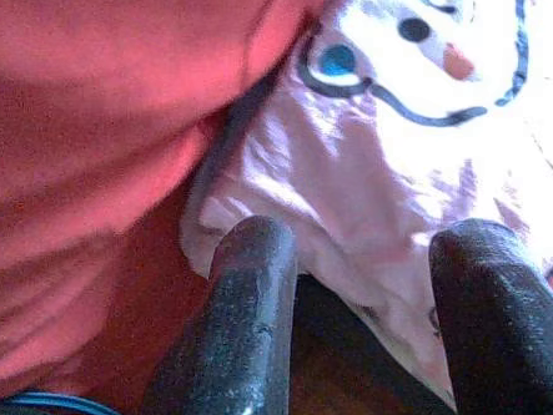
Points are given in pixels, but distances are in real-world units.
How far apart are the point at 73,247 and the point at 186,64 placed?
135 mm

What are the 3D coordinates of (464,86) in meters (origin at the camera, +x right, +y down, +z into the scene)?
(0.131, -0.085, 0.339)

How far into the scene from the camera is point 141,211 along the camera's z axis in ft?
1.112

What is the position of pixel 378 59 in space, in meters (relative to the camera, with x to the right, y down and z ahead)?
(0.071, -0.103, 0.346)

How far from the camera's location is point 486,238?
85 mm

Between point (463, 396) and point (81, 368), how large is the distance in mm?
439

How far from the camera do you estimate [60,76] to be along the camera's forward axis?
15.3cm

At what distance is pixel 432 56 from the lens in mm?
346

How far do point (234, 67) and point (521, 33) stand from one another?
228 millimetres

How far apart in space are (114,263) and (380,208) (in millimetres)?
213

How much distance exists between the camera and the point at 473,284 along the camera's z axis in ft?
0.250

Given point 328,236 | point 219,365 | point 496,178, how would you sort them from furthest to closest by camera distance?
point 328,236 > point 496,178 > point 219,365

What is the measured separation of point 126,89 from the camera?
0.187 meters

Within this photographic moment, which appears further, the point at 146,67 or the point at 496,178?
the point at 496,178

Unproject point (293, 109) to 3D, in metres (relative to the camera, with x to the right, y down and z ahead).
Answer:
(0.013, -0.069, 0.355)

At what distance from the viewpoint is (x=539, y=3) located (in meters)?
0.364

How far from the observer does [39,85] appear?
14.9 centimetres

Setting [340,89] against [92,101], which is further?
[340,89]

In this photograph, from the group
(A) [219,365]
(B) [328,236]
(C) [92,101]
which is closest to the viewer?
(A) [219,365]

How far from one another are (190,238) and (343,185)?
16.8 centimetres

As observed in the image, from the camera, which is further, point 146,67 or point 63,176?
point 63,176

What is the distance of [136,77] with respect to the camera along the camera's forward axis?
0.187m

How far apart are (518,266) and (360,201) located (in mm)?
266
